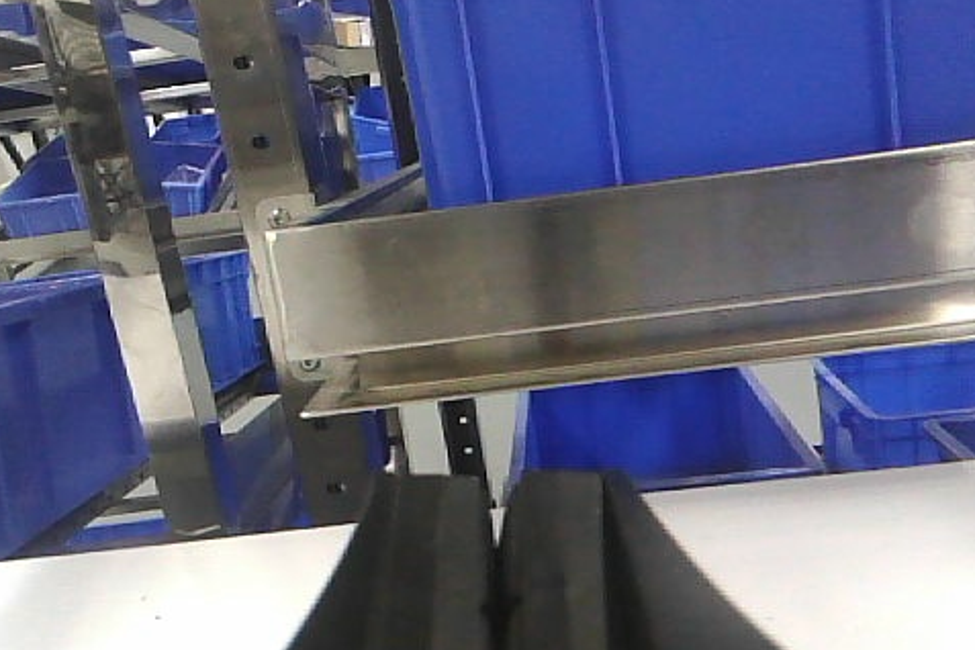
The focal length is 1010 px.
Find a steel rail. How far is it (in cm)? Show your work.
Pixel: (704, 258)
Edge pixels: (703, 179), (725, 364)
Size in the image = sqrt((725 - 703)^2 + (364 - 179)^2) = 186 px
Physical size ≈ 10.2 cm
Distance = focal length * physical size / size in the image = 1010 * 10.2 / 186 = 55.4 cm
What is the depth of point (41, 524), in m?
0.726
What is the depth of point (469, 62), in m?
0.510
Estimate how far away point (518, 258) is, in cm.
51.8
